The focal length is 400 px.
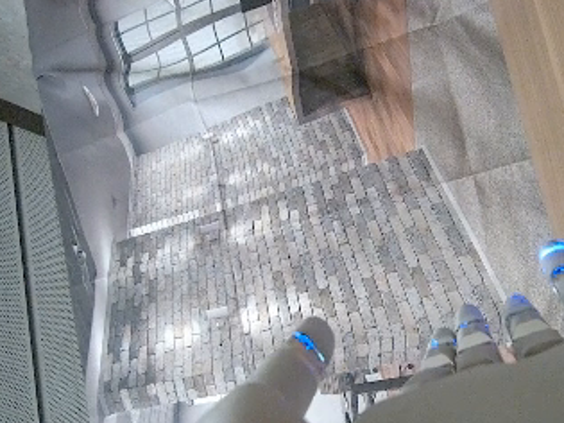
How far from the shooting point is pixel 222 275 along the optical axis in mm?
697

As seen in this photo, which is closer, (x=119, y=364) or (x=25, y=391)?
(x=119, y=364)

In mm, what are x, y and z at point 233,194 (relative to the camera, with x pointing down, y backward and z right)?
(-23, -709, -73)

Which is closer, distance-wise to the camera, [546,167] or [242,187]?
[546,167]

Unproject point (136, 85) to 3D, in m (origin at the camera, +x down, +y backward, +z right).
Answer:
(-0.200, -0.817, -0.244)

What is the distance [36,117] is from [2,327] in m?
0.79

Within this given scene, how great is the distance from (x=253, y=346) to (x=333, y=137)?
0.33 meters

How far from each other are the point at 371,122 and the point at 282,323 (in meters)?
0.32

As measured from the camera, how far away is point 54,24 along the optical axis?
951mm

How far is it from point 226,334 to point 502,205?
0.47m

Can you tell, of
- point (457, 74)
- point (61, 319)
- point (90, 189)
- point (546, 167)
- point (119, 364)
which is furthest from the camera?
point (61, 319)

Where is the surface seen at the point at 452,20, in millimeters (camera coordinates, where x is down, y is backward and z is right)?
(-256, -575, 250)

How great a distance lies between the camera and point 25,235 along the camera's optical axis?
1.66 meters

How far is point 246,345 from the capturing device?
66.1cm

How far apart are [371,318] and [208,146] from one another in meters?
0.39

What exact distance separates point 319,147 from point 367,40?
16.8 centimetres

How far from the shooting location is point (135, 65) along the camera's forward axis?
0.84m

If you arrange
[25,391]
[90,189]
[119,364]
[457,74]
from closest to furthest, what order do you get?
[457,74], [119,364], [90,189], [25,391]

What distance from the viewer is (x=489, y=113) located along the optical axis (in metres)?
0.53

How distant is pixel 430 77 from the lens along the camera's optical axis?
57.6 centimetres

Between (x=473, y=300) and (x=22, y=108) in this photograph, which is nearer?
(x=473, y=300)

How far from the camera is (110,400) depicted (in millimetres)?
772

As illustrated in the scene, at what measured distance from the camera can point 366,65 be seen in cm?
62.5
